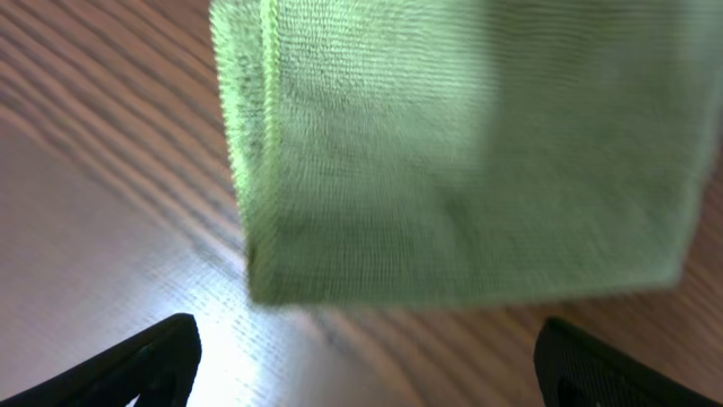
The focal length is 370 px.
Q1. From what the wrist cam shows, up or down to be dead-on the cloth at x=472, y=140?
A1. up

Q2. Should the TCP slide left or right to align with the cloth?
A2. right

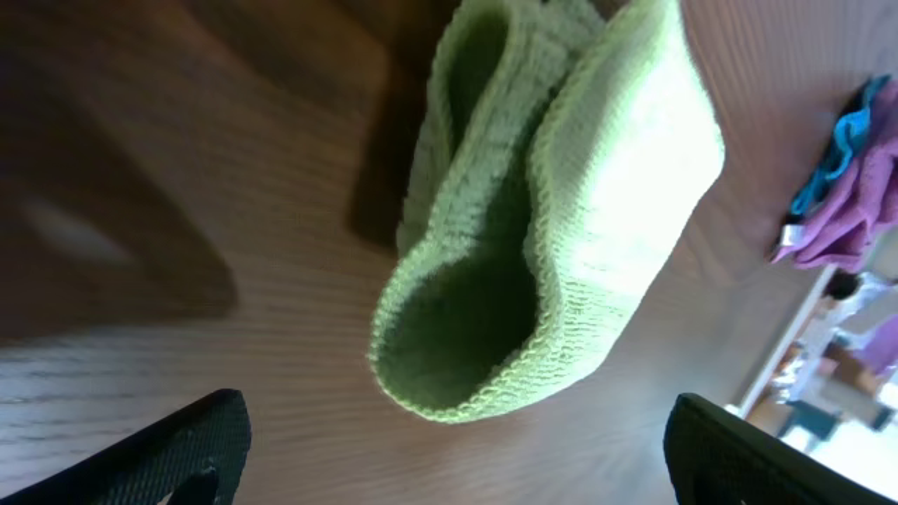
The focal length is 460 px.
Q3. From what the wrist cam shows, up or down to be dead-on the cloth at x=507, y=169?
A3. up

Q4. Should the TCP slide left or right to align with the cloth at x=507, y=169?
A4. right

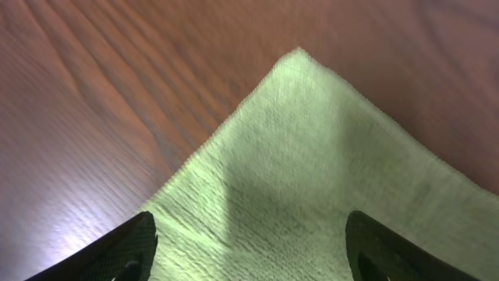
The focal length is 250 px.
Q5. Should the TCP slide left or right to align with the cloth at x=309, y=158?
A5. right

